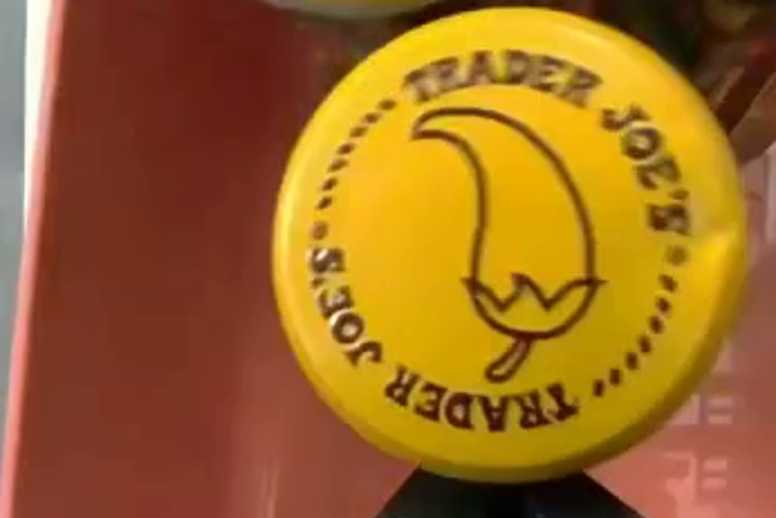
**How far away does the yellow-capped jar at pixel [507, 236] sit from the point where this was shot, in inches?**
2.7 inches

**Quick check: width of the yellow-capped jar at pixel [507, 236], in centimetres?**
4.5 centimetres

